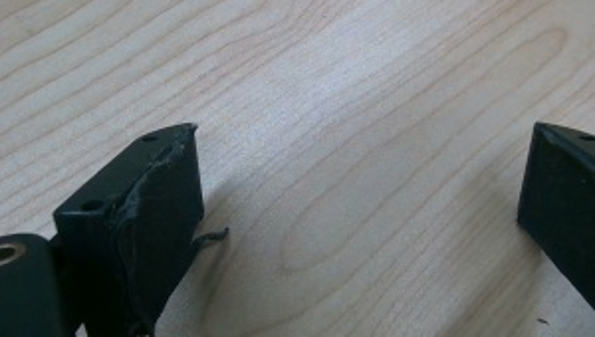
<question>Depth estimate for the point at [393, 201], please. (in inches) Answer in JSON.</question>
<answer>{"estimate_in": 4.0}</answer>
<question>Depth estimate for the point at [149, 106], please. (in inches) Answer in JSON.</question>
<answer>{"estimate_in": 4.6}</answer>
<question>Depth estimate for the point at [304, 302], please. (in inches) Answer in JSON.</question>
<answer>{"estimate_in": 3.7}</answer>
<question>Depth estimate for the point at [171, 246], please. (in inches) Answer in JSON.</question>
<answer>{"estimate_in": 3.1}</answer>
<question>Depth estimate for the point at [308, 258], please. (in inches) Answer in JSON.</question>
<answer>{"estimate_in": 3.9}</answer>
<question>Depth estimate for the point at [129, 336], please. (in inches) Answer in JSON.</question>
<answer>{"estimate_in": 2.7}</answer>
